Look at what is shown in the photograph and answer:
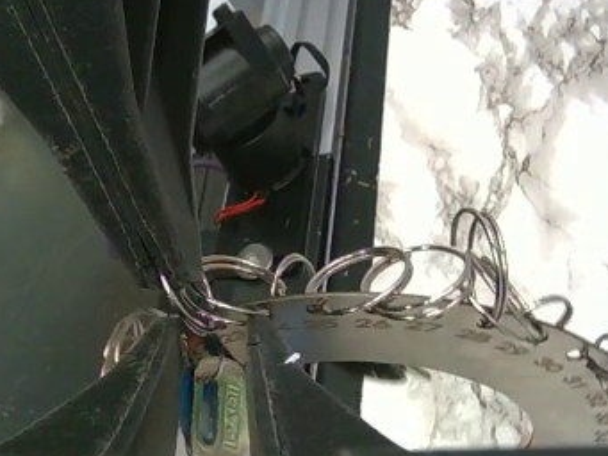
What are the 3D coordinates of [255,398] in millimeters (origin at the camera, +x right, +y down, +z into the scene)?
(-7, 25, 100)

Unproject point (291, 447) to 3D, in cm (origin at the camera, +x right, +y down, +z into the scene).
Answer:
(-0.1, 2.5, 7.9)

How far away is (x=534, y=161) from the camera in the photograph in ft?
1.580

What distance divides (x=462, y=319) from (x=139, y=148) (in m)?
0.071

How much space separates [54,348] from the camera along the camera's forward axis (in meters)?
0.542

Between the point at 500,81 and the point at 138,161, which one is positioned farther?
the point at 500,81

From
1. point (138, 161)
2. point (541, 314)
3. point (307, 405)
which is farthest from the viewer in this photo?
point (541, 314)

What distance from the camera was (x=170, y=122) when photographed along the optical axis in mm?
141

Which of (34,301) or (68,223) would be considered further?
(68,223)

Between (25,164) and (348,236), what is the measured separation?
0.384 meters

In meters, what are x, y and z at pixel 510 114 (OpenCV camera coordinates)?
(0.145, -0.080, 0.511)

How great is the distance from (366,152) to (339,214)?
0.191 ft

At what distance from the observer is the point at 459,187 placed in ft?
1.611

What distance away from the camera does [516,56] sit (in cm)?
54.2

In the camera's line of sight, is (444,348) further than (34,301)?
No

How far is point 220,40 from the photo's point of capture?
1.439 feet

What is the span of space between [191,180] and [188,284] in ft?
0.075

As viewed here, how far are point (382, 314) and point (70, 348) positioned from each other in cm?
44.6

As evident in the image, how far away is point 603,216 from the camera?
44.0 cm

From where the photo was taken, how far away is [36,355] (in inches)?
21.43

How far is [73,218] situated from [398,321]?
0.533 metres

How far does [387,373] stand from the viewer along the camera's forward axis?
431 millimetres

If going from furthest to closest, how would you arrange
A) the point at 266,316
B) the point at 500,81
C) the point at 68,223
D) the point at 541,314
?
1. the point at 68,223
2. the point at 500,81
3. the point at 541,314
4. the point at 266,316
